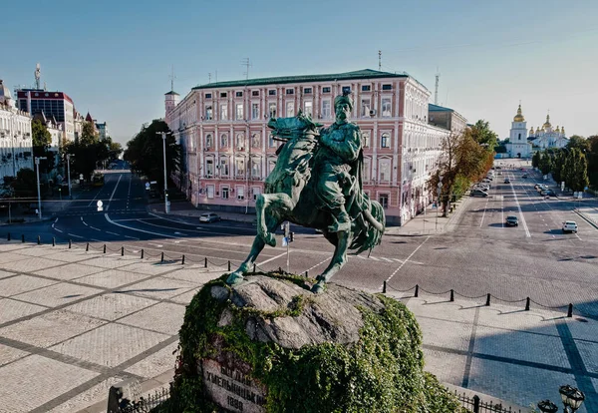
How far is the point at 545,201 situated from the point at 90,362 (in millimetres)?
73419

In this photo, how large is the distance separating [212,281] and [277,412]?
116 inches

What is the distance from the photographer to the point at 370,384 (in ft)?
28.8

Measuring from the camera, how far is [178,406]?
9.77m

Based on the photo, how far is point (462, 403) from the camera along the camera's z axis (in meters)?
12.2

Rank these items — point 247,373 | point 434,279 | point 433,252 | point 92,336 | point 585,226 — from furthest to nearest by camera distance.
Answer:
point 585,226, point 433,252, point 434,279, point 92,336, point 247,373

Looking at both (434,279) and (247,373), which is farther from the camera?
(434,279)

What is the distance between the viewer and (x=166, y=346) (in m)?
16.9

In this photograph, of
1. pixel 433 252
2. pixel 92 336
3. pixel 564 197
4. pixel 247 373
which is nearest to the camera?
pixel 247 373

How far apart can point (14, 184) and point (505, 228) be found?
54.3m

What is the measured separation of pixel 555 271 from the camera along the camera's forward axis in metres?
29.3

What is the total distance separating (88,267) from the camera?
2822 centimetres

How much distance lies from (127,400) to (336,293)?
225 inches

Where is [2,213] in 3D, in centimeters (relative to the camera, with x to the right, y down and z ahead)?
(-3395, 86, 5400)

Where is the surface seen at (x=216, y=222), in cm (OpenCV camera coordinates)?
(-849, 170, 4872)

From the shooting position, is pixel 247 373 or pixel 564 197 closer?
pixel 247 373

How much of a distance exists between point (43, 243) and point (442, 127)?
203 ft

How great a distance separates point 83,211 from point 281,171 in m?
53.4

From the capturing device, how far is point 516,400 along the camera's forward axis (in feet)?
44.0

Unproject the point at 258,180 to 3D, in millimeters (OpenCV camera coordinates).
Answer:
(-4566, -2987, 53344)

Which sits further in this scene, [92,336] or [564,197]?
[564,197]

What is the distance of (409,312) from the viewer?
1152cm

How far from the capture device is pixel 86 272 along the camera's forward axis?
2700cm
